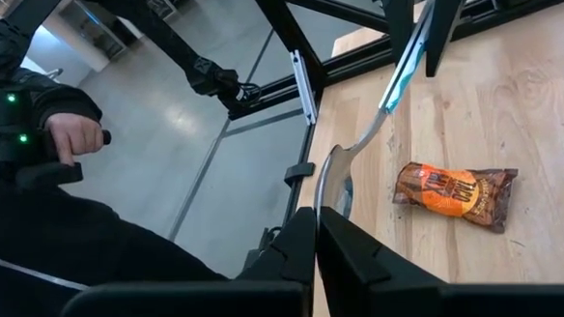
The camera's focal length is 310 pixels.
Query: the depth at the spot at (322,98)? Use inches. Format: JSON
Result: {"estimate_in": 26.4}
Query: If I'm looking through this camera, how far away is the spot at (438,198)? Use inches. Format: JSON
Result: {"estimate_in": 14.2}
Query: Measure how far the spot at (209,223) and the spot at (322,98) are from each other. Use inches. Format: JSON
Result: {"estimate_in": 68.0}
Query: Is the spot at (247,234) less than 40 inches out from the lens? Format: JSON
Result: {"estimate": false}
Query: How much more remote from the camera is the spot at (203,220) than the spot at (310,83)? Use inches. Format: JSON
Result: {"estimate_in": 61.4}
Query: From this vantage point, how far off is the spot at (540,170)? Use inches. Format: JSON
Result: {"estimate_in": 13.2}
Query: At what distance from the camera does the spot at (209,223) appear? Use inches. Format: JSON
Result: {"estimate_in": 85.9}
